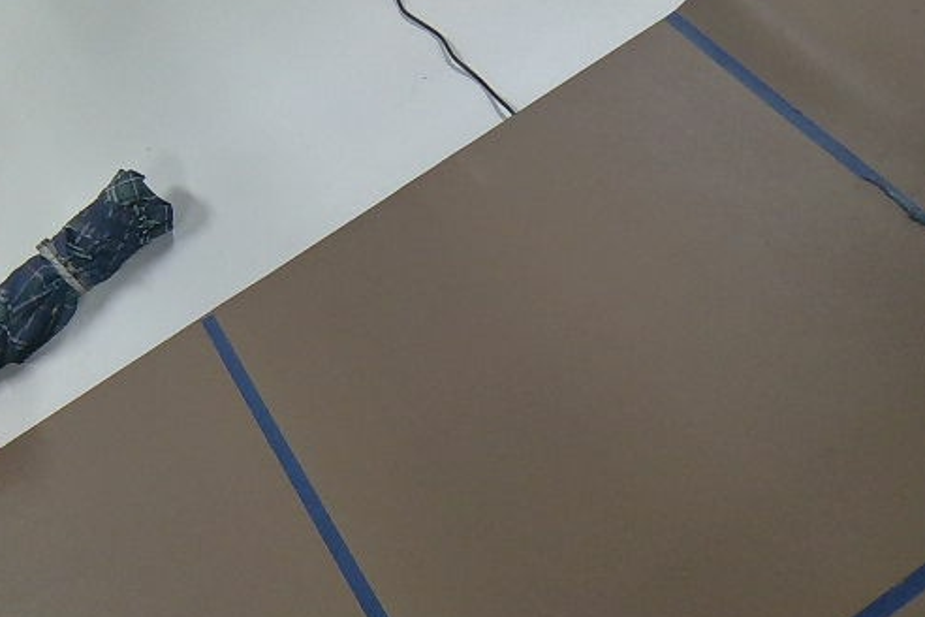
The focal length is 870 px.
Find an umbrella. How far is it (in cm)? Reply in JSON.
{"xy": [31, 305], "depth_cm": 73.3}
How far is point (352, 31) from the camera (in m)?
0.854
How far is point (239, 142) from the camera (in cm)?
81.9
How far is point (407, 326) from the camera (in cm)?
57.3
